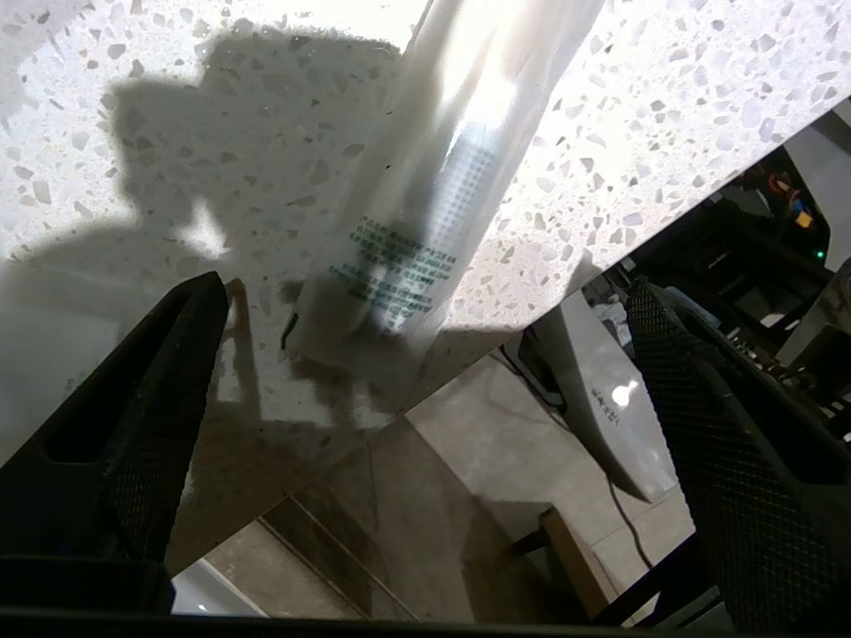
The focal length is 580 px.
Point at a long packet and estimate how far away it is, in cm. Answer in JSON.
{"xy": [491, 50], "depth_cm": 11.4}
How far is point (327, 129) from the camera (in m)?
0.129
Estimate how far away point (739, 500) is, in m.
0.083
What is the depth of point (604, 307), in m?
0.838
